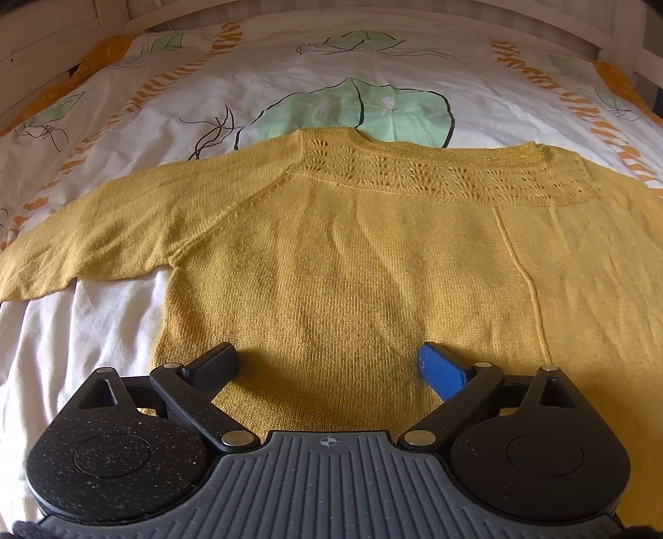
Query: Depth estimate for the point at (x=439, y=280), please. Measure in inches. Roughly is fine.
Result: Along the camera's viewing axis, the point at (x=439, y=280) is 6 inches out.
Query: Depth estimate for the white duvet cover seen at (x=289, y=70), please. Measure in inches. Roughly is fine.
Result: Along the camera's viewing axis, the white duvet cover seen at (x=289, y=70) is 17 inches out.
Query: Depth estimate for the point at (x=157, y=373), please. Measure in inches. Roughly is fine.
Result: Along the camera's viewing axis, the point at (x=157, y=373) is 4 inches out.
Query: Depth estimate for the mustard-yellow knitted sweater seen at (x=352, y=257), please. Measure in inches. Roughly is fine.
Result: Along the camera's viewing axis, the mustard-yellow knitted sweater seen at (x=352, y=257) is 6 inches out.
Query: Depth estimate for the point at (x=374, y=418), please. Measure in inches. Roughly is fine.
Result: Along the camera's viewing axis, the point at (x=374, y=418) is 4 inches out.
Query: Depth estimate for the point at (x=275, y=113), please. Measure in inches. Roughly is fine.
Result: Along the camera's viewing axis, the point at (x=275, y=113) is 12 inches out.
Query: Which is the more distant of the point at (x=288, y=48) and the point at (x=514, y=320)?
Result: Between the point at (x=514, y=320) and the point at (x=288, y=48), the one that lies farther from the camera is the point at (x=288, y=48).
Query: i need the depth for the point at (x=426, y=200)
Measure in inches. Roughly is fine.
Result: The point at (x=426, y=200) lies at roughly 7 inches from the camera.
